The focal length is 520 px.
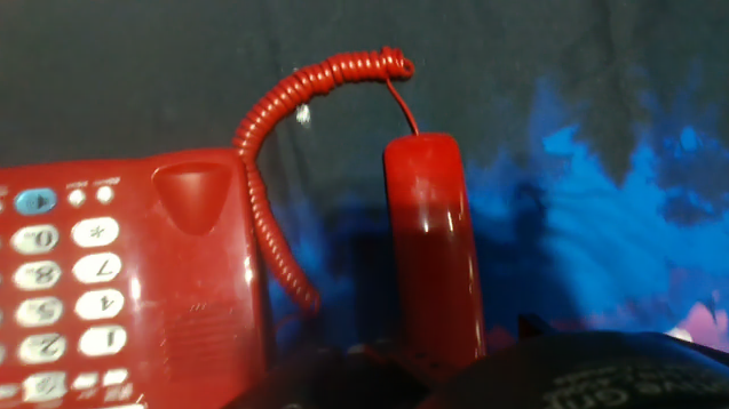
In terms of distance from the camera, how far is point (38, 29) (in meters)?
0.299

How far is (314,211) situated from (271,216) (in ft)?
0.087

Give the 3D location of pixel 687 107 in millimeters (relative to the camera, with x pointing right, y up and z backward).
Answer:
(212, 64, -339)

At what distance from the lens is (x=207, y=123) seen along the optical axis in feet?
1.022

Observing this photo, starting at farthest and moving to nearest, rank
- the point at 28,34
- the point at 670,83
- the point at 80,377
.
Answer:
the point at 670,83, the point at 28,34, the point at 80,377

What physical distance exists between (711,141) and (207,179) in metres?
0.324

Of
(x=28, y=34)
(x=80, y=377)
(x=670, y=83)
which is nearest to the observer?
(x=80, y=377)

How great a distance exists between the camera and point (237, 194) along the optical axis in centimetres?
29.4

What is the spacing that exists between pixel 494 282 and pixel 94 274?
0.772ft

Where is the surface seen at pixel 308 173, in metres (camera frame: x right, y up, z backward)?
(-0.035, 0.019, -0.319)

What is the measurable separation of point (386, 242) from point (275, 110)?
4.17 inches

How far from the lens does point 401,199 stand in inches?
11.92

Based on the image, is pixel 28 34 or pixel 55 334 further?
pixel 28 34

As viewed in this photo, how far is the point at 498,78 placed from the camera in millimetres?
326

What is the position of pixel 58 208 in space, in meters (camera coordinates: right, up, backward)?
(-0.162, -0.002, -0.278)

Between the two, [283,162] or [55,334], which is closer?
[55,334]

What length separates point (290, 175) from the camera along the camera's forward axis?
31.8 centimetres

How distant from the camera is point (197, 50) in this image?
308mm

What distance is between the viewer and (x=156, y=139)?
309 millimetres

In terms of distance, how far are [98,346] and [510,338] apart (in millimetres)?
244

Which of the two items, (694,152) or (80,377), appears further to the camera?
(694,152)

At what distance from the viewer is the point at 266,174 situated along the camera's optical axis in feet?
1.040

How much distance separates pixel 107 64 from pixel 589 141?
11.80 inches
